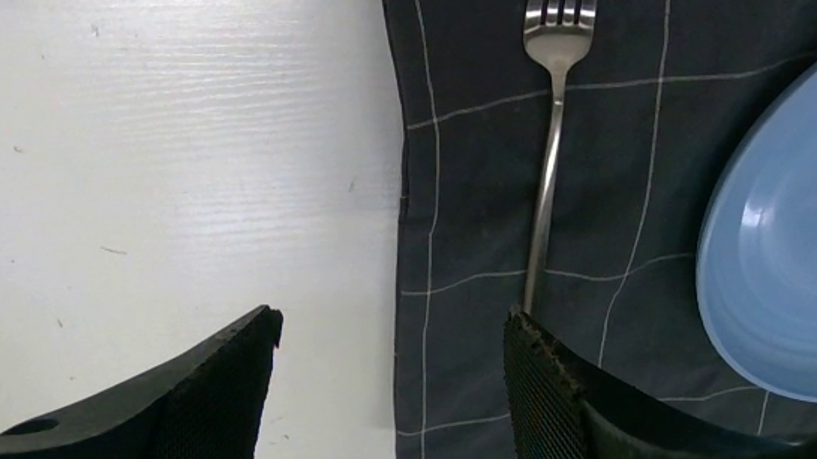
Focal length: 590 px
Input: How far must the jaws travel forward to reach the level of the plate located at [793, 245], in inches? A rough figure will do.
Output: 4
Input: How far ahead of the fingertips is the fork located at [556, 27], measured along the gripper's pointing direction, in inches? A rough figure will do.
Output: 5
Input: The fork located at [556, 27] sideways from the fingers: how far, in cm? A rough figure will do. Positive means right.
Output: 6
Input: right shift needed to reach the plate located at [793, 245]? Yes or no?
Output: Yes.
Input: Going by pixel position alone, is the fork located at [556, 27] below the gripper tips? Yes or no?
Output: No.
